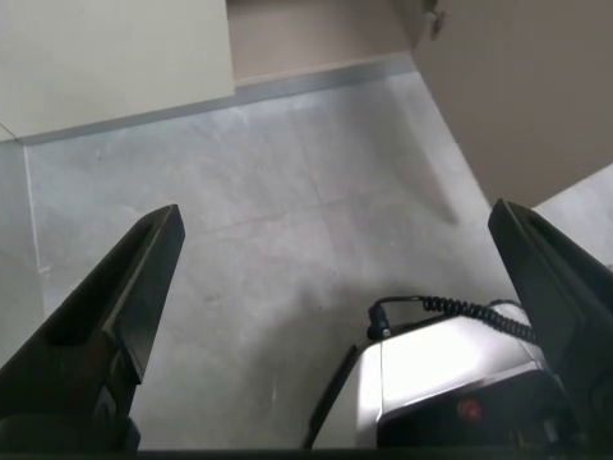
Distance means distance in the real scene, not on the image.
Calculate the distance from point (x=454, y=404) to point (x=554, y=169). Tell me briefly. That's roughly 38.9 centimetres.
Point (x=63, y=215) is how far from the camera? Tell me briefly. Roughly 81.1 centimetres.
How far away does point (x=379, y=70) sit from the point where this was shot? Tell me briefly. The camera is 92.6 centimetres from point (x=379, y=70).
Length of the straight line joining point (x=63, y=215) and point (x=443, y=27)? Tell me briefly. It comes to 80.2 centimetres.
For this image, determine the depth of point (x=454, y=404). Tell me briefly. I'd estimate 53.9 centimetres.
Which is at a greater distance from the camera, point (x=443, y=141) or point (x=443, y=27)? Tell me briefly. Point (x=443, y=141) is the farther one.
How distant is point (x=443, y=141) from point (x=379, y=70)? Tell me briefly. Around 21.4 centimetres.
